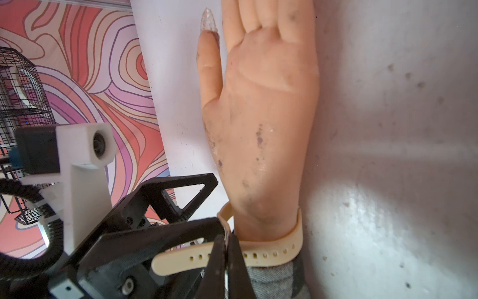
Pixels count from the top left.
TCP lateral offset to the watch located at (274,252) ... 2.4 centimeters right
